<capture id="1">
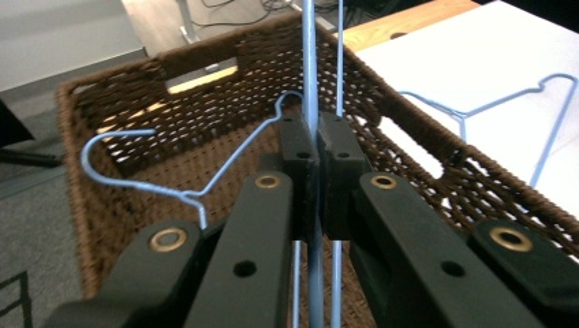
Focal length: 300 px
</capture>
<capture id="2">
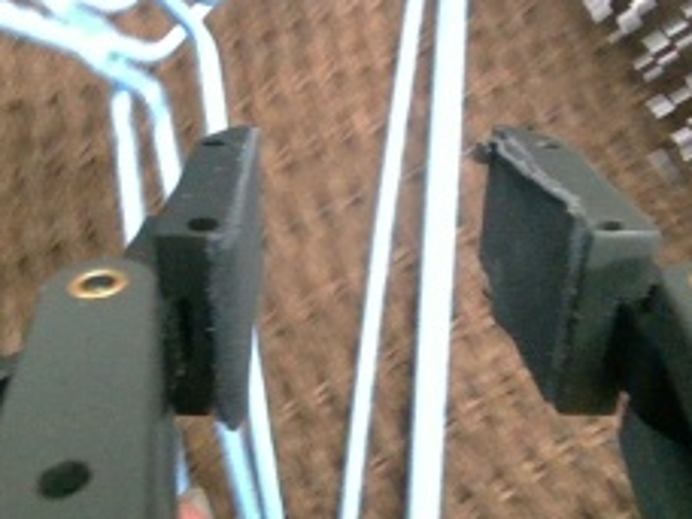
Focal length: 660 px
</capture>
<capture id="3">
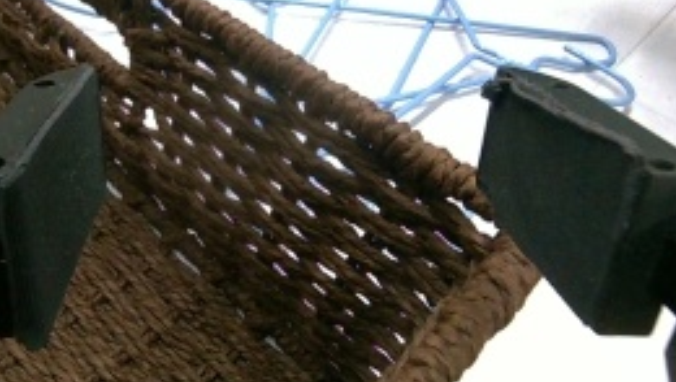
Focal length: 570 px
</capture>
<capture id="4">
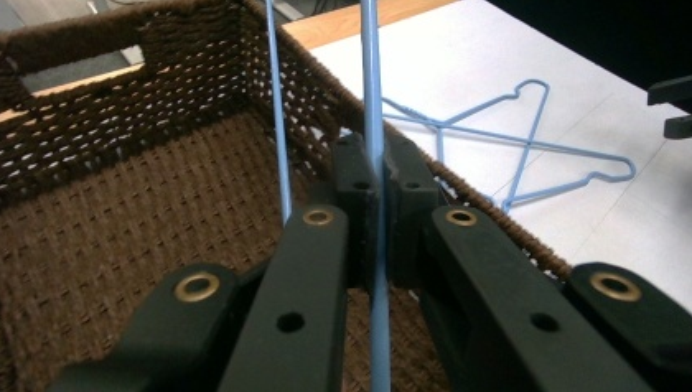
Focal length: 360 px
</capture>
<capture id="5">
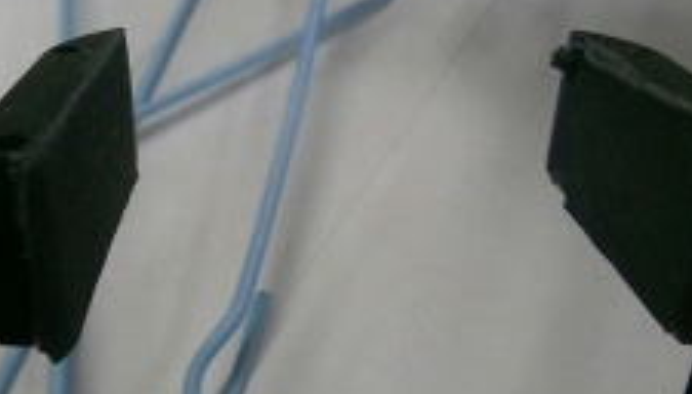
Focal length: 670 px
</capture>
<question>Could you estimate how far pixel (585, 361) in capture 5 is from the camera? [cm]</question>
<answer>About 20.4 centimetres</answer>
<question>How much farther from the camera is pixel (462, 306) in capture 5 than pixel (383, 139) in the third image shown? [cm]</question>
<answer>6.6 centimetres</answer>
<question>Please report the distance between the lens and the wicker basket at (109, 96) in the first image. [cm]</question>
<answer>About 27.6 centimetres</answer>
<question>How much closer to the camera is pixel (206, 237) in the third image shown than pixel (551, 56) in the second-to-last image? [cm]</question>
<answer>34.9 centimetres</answer>
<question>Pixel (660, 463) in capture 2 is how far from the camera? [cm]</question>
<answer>About 7.5 centimetres</answer>
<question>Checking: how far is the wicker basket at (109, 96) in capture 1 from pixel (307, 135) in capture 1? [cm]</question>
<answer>About 25.2 centimetres</answer>
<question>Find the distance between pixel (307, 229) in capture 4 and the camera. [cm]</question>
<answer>About 7.6 centimetres</answer>
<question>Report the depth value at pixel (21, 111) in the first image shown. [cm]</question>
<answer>About 137.1 centimetres</answer>
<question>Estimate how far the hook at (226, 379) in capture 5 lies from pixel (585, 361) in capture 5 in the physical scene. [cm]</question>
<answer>About 10.4 centimetres</answer>
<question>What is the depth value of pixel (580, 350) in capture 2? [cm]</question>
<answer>About 9.0 centimetres</answer>
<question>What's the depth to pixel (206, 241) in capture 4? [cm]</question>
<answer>About 28.3 centimetres</answer>
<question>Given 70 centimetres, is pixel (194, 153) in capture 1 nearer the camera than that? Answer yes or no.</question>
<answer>Yes</answer>
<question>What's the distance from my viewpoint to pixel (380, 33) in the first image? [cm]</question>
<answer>About 57.8 centimetres</answer>
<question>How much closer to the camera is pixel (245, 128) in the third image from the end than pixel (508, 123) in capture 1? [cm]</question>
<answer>22.0 centimetres</answer>
